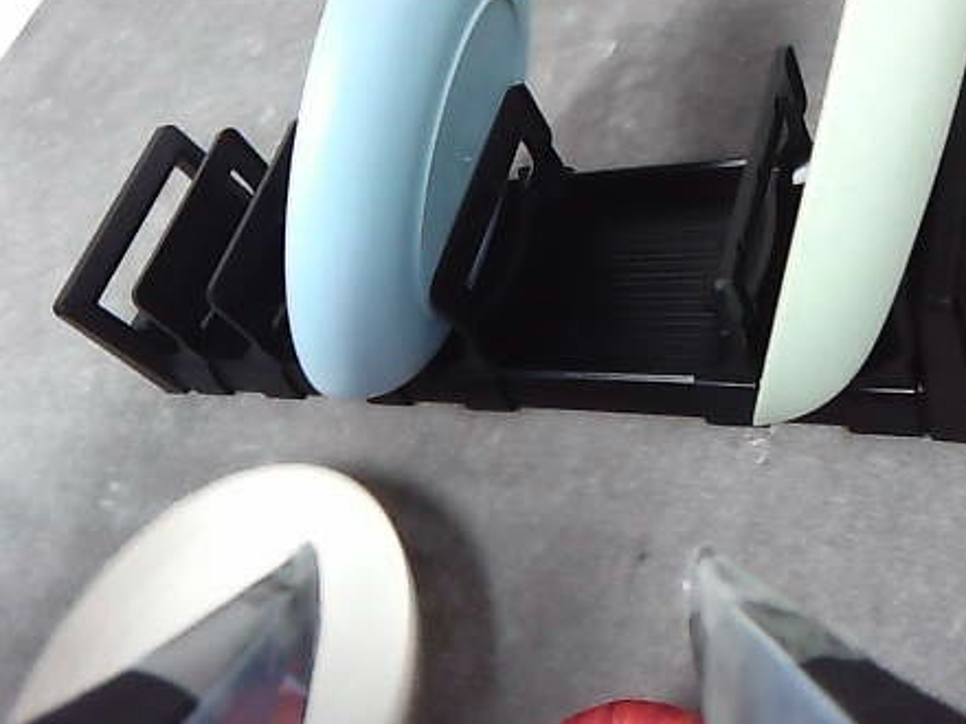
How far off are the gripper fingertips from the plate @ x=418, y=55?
0.197 m
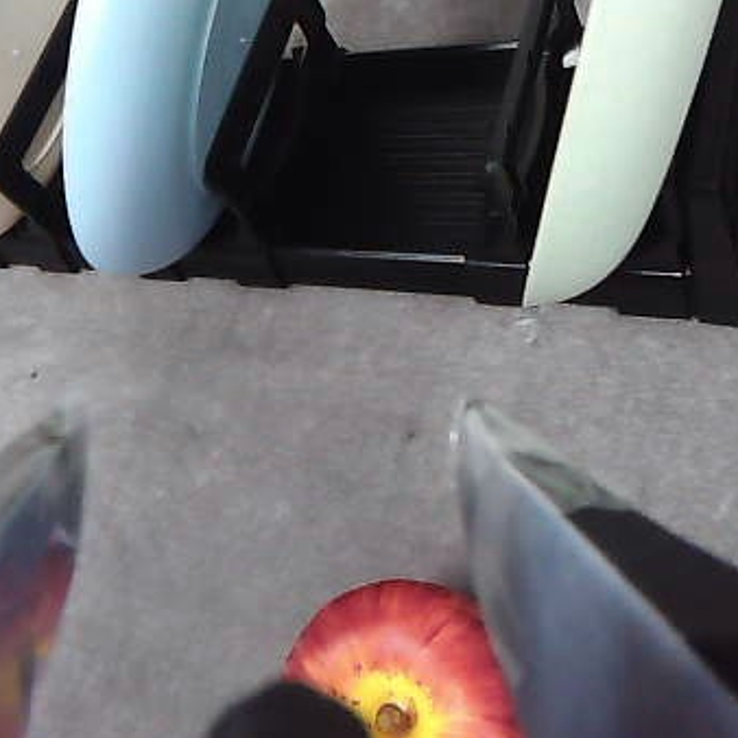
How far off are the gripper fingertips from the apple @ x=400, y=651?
0.146 m
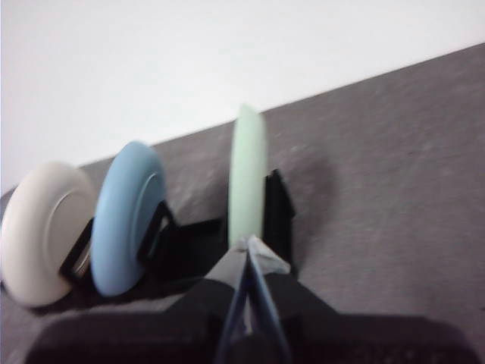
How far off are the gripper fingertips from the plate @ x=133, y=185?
0.272 m
